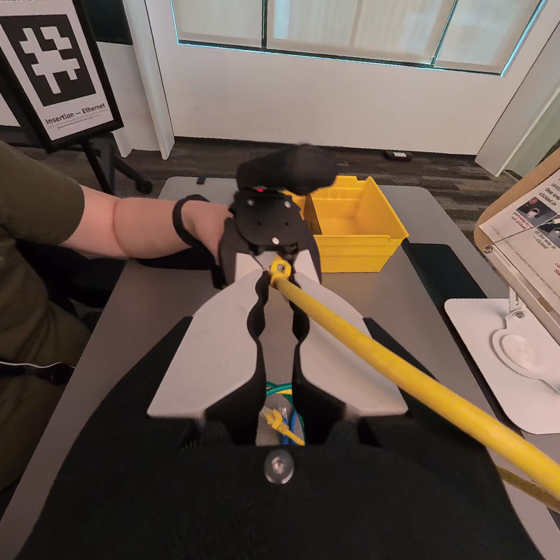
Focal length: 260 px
Prompt: what is distance of the yellow bin at (350, 228) to the camera
(in millimetres) Answer in JSON.
Response: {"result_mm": 613}

Prompt: How much distance separates the camera from the white stand at (505, 346) in millimetres? Answer in JSON.
Response: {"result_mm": 405}

Prompt: i need the depth for the spot at (62, 320)
(in millimetres) Answer in JSON.
Response: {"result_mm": 434}

Prompt: Which of the spot at (94, 94) and the spot at (152, 396) is the camera farther from? Answer in JSON.
Response: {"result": "spot at (94, 94)"}

Prompt: How far are the yellow bin at (350, 228) and the white stand at (505, 346) from each other in millimetres? Answer in JSON.
Response: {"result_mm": 367}

